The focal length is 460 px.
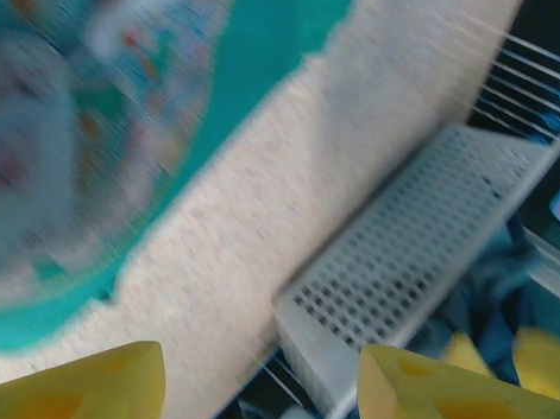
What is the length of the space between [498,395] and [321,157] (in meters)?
0.239

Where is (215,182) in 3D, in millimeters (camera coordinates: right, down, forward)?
(-31, -13, 220)

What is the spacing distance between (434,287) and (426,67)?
172 millimetres

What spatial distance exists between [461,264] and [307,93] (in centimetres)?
22.2

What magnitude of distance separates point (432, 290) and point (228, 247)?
18.4 cm

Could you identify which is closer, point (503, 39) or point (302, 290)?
point (302, 290)

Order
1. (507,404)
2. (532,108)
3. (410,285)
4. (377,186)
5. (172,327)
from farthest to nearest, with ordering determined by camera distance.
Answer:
1. (532,108)
2. (377,186)
3. (410,285)
4. (172,327)
5. (507,404)

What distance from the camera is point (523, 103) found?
51.8 centimetres

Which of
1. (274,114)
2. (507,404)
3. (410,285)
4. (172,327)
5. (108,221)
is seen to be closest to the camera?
(507,404)

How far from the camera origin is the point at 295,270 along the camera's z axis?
1.368 ft

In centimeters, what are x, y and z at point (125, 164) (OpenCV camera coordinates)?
(-3.5, -1.0, 10.3)

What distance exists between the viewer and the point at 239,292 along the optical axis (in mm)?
344

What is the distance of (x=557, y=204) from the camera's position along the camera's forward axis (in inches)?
23.13

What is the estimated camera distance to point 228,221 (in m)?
0.258

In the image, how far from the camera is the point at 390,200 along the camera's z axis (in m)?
0.447

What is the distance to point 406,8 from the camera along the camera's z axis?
0.868ft

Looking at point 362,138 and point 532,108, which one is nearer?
point 362,138

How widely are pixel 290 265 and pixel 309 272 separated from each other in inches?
1.02

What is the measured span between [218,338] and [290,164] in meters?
0.174

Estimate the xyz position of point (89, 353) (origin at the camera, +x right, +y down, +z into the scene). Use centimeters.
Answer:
(-9.6, 7.3, 23.0)

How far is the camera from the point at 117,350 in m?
0.083

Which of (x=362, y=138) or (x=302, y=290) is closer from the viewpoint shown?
(x=362, y=138)

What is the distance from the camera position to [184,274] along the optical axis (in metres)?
0.257
